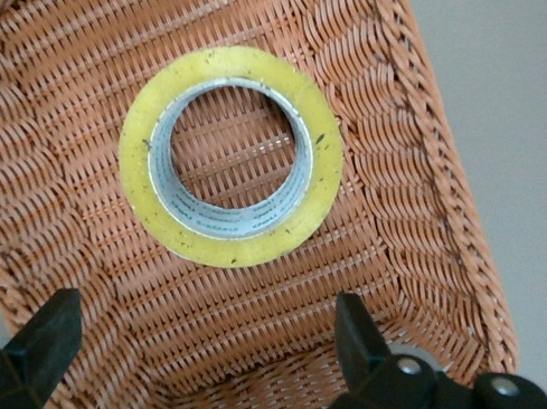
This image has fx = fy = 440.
1. Ignore everything else; how wide is the tape?
A. 16.5 centimetres B. 24.3 centimetres C. 11.2 centimetres D. 35.9 centimetres
C. 11.2 centimetres
2. What depth would a depth sensor at the camera report for the tape?
A. 21.8 centimetres B. 47.8 centimetres
A. 21.8 centimetres
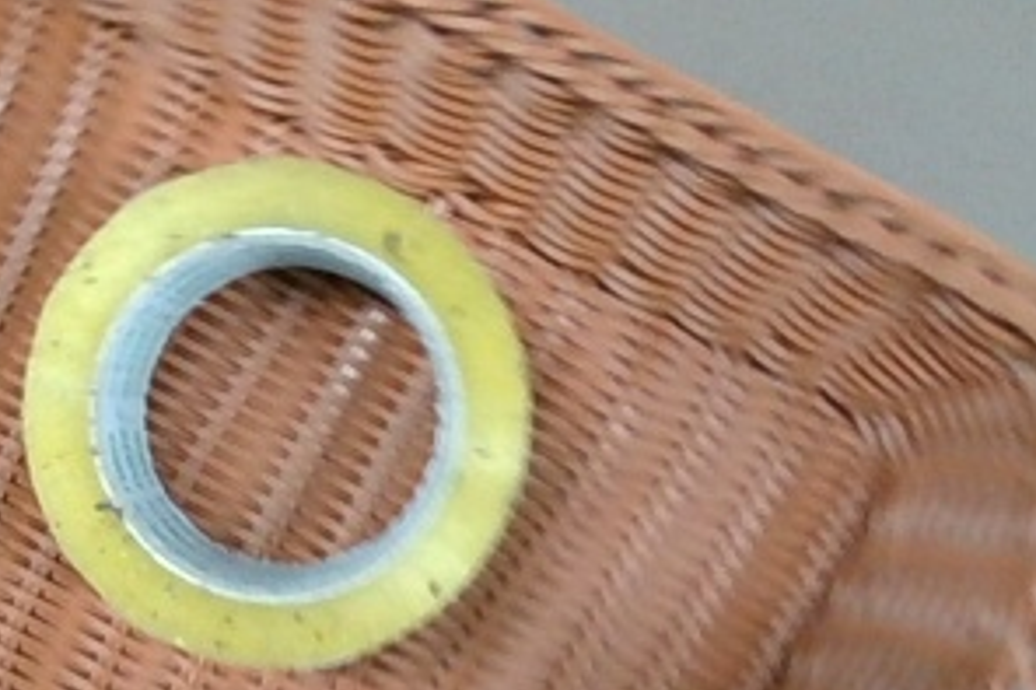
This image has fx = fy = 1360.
3. What depth would a depth sensor at the camera report for the tape?
A. 29.8 centimetres B. 42.2 centimetres
A. 29.8 centimetres
